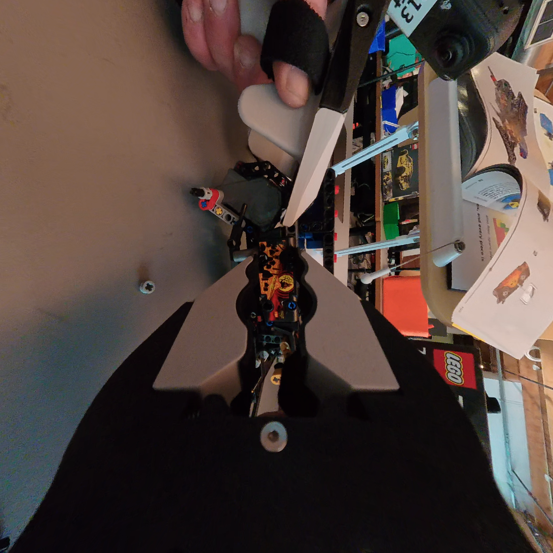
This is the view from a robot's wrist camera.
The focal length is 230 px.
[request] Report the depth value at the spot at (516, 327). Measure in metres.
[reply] I'd say 0.208m.
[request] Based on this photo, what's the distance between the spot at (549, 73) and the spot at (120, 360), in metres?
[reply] About 6.927m, straight-line.
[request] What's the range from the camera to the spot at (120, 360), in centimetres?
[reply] The depth is 12.7cm.
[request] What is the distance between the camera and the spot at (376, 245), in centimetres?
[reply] Its depth is about 29.8cm.
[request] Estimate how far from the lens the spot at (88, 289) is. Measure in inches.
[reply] Depth: 4.5in.
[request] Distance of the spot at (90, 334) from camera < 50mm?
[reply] no
